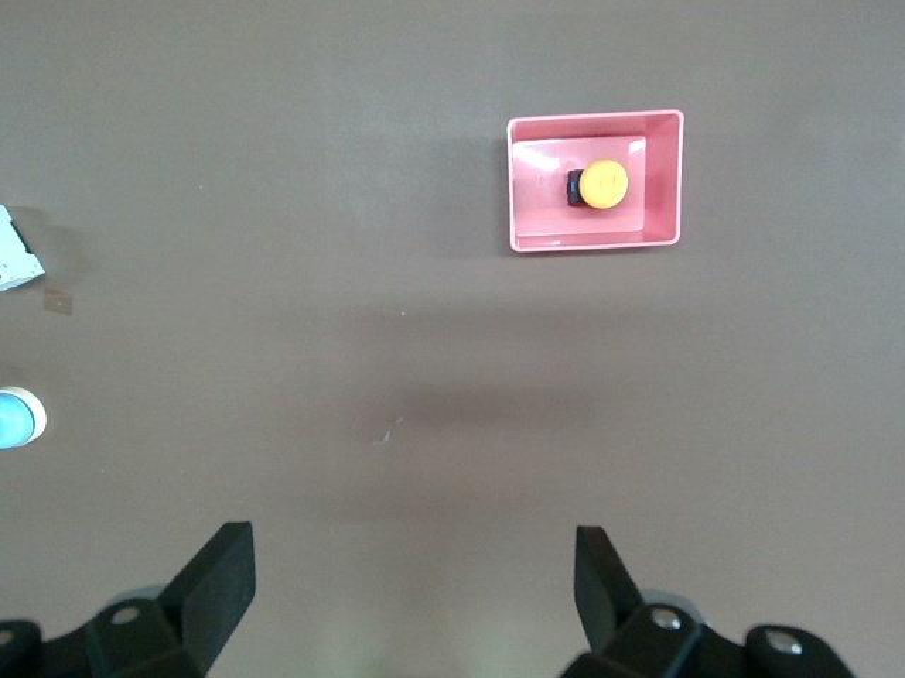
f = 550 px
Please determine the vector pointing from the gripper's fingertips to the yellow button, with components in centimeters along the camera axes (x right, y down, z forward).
(13.2, -19.1, 28.1)

